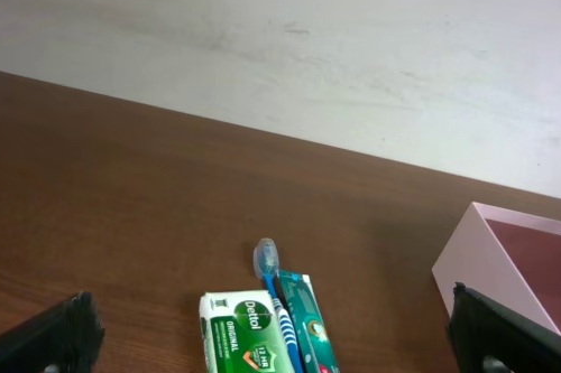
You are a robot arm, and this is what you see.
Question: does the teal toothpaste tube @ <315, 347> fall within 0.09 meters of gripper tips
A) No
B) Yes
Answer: A

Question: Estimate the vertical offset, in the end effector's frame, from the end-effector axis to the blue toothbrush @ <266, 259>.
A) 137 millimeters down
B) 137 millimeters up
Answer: A

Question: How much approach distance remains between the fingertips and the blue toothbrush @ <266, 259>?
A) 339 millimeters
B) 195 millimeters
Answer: B

